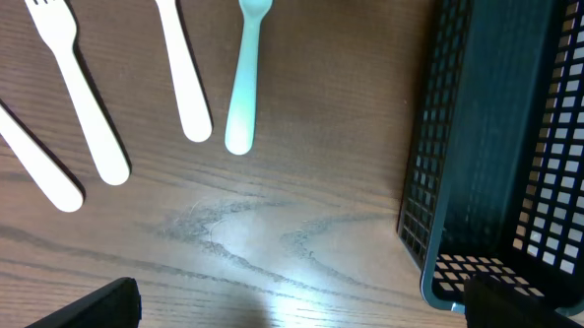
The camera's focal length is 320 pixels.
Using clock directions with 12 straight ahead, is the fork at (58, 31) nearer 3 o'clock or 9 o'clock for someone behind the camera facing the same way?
9 o'clock
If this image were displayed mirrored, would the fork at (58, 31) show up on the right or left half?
Right
